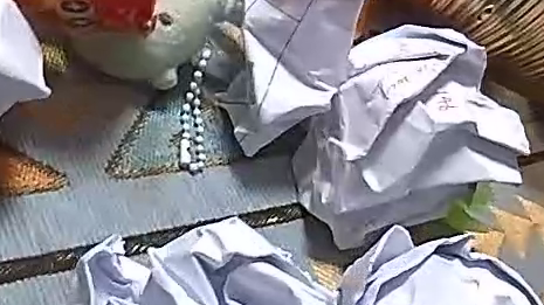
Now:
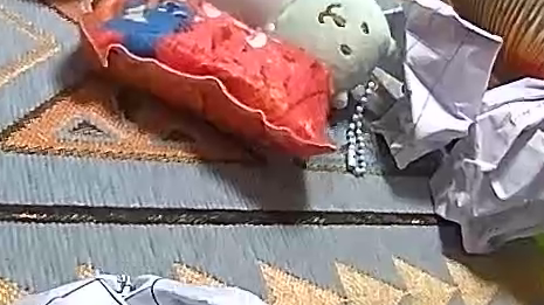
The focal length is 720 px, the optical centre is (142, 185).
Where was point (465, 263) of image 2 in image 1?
[338, 263]
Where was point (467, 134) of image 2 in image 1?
[329, 109]
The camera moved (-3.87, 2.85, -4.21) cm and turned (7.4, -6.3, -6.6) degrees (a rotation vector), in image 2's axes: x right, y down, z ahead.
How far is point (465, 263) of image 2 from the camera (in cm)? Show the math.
Match in image 1: (338, 263)
Lens distortion: too large to triangulate
Depth ≈ 23.5 cm
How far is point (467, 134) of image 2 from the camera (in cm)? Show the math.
Match in image 1: (329, 109)
Lens distortion: too large to triangulate
Depth ≈ 23.5 cm
